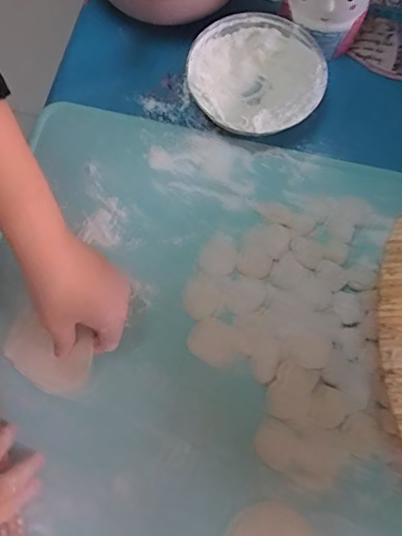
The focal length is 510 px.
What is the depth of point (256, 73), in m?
0.515
